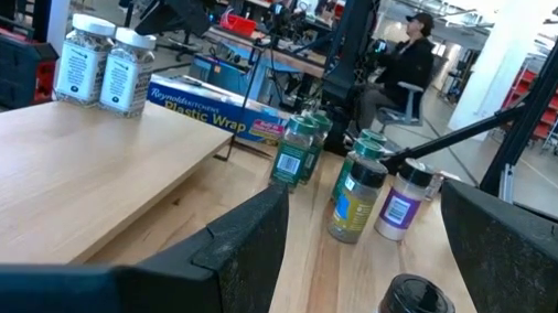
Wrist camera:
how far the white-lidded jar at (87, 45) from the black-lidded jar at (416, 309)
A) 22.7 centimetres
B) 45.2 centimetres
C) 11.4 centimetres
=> B
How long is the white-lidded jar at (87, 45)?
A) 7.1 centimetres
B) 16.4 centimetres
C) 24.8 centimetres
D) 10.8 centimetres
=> D
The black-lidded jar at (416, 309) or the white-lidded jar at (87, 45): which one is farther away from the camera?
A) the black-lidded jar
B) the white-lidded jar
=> B
